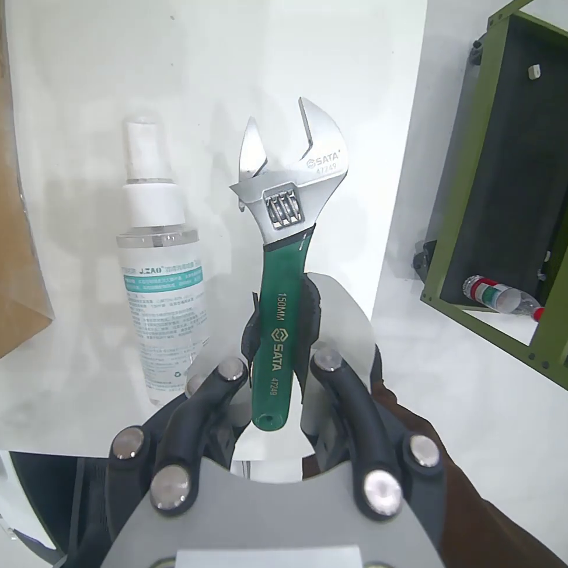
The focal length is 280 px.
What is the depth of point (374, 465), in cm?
6.0
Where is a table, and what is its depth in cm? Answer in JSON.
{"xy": [356, 59], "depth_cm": 13.7}
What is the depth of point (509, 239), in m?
0.691
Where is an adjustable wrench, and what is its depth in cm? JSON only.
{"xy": [285, 192], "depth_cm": 10.6}
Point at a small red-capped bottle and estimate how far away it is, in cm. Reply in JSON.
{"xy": [498, 294], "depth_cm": 63.4}
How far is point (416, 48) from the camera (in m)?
0.136
